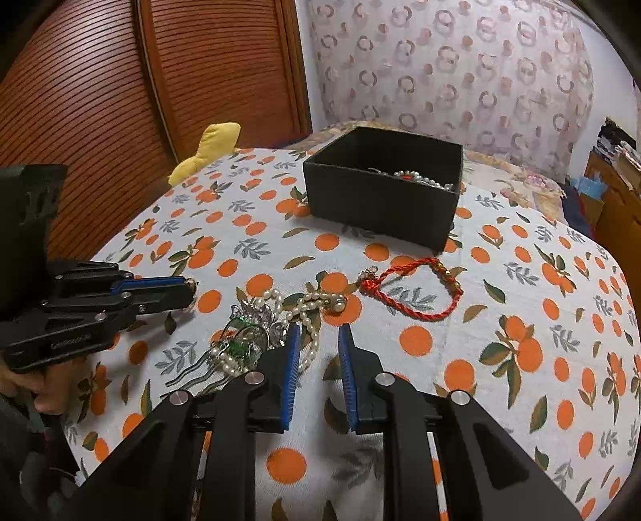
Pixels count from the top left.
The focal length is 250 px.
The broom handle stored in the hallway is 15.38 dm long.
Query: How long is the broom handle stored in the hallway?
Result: The broom handle is 15.38 dm long.
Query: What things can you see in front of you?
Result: I can see an open box with beaded jewellery in it, a tangle of beaded necklaces, a braided bracelet, a patterned cloth, a curtain, wooden panels and another gripper on the left.
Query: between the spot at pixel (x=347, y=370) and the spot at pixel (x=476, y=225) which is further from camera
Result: The spot at pixel (x=476, y=225) is farther.
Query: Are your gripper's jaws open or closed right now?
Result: They are open.
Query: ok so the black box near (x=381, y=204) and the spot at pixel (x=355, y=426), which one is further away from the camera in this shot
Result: the black box near (x=381, y=204)
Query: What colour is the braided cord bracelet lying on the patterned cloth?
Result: Red, with some golden-brown beads.
